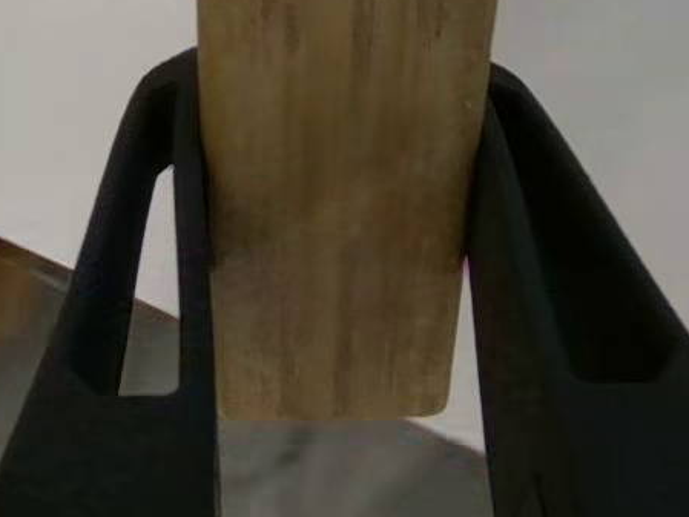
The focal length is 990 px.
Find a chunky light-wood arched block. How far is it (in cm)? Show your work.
Location: (342, 143)
Opposite edges: (204, 148), (476, 148)
Span in the image = 476 - 204 = 272 px
Real span ~ 2.9 cm
Depth = focal length * real span / span in the image = 990 * 2.9 / 272 = 10.6 cm
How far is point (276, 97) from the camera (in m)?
0.101
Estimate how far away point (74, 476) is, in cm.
7.0
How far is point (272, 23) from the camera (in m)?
0.097
